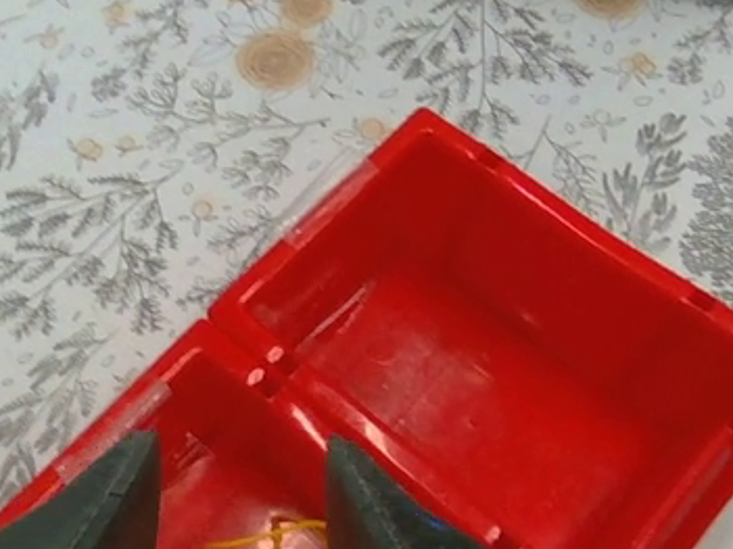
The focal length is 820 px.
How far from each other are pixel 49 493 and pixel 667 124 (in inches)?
13.40

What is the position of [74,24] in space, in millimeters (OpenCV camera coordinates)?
(-156, -134, 434)

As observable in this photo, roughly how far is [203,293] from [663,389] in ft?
0.636

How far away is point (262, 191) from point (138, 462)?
28.3 centimetres

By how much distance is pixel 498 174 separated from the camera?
12.33 inches

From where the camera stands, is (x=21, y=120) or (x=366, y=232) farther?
(x=21, y=120)

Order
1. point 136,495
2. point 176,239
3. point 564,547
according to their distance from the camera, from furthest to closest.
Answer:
1. point 176,239
2. point 564,547
3. point 136,495

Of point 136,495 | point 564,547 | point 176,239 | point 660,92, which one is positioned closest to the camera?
point 136,495

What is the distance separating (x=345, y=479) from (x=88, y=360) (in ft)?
0.843

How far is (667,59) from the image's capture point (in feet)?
1.486

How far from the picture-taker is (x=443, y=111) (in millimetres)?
426

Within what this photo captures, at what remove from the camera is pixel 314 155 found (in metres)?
0.407

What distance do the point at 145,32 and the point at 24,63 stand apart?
0.216 feet

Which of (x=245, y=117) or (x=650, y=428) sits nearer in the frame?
(x=650, y=428)

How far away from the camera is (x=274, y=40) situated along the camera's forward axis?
439 mm

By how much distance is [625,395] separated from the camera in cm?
35.0

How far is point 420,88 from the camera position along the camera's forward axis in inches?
16.98

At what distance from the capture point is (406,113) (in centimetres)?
42.3

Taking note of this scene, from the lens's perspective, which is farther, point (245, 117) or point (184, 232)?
point (245, 117)

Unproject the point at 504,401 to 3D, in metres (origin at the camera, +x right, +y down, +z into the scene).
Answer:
(0.057, 0.054, 0.354)

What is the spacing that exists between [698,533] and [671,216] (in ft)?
0.523

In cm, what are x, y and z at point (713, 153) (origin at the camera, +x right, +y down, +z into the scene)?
(16.5, -5.7, 42.7)

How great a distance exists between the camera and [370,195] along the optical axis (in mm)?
310
